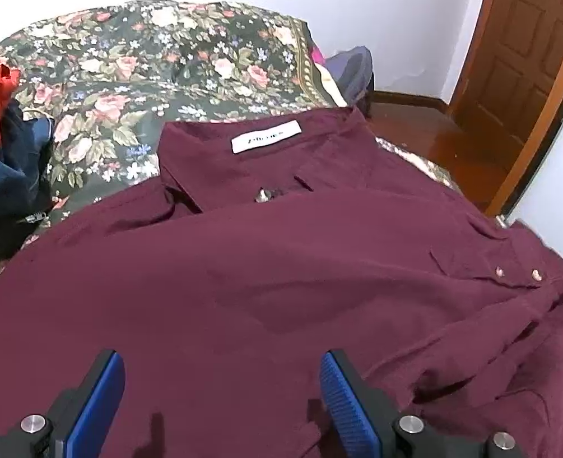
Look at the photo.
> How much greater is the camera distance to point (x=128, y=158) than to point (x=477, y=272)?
around 0.083 m
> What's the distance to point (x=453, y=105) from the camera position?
around 1.912 m
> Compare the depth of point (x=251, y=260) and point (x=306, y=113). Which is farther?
point (x=306, y=113)
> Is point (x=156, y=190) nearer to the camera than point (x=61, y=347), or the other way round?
point (x=61, y=347)
